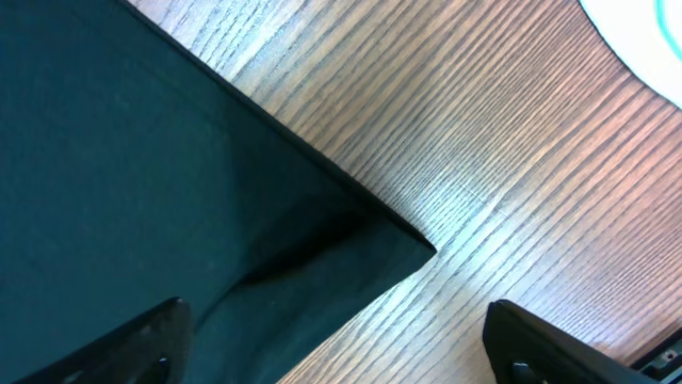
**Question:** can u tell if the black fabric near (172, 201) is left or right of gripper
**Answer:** For alignment with the black fabric near (172, 201), the direction of travel is left.

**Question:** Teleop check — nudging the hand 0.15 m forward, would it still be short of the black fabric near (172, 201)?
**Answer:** no

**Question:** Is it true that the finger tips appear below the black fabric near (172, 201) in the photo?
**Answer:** Yes.

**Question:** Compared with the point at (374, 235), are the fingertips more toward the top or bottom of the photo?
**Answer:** The fingertips are closer to the bottom edge than the point at (374, 235).

